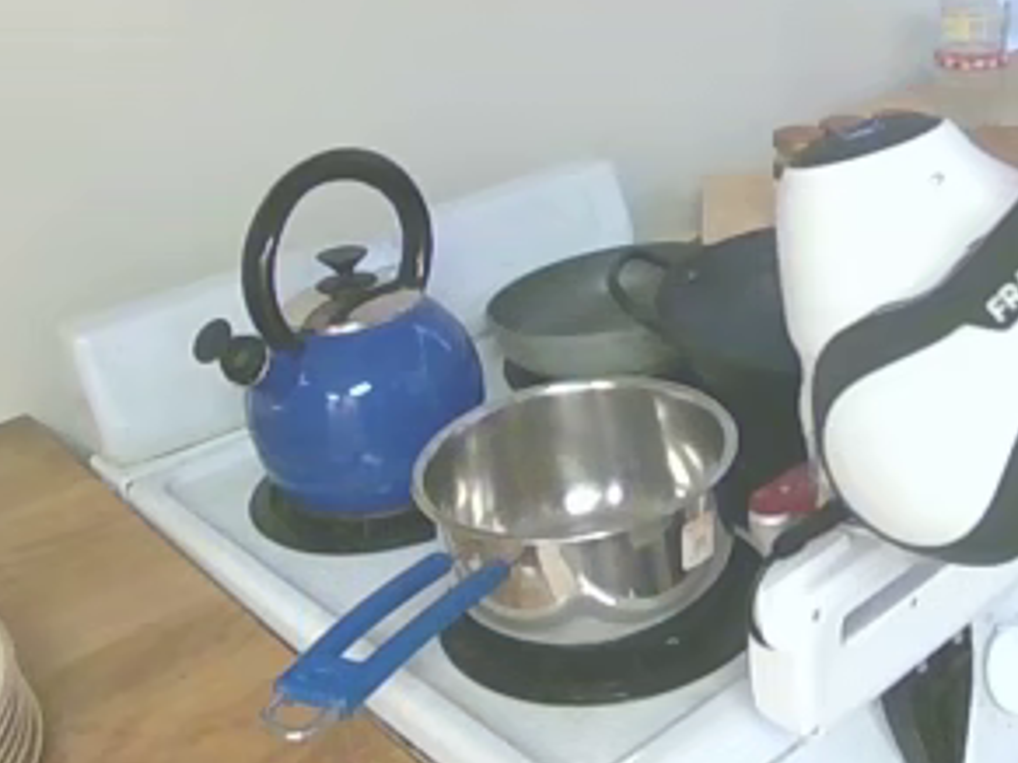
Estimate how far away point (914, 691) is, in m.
0.659
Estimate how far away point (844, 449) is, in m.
0.484
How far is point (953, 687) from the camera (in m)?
0.679
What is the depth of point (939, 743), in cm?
67.9
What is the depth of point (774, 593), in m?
0.594
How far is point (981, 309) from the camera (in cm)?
44.0
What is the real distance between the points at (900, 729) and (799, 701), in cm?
11.8
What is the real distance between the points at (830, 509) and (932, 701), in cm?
13.2
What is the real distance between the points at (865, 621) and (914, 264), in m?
0.168
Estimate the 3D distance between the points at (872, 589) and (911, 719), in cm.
9.9
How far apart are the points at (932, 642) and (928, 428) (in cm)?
23.2
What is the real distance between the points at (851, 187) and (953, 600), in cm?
22.3
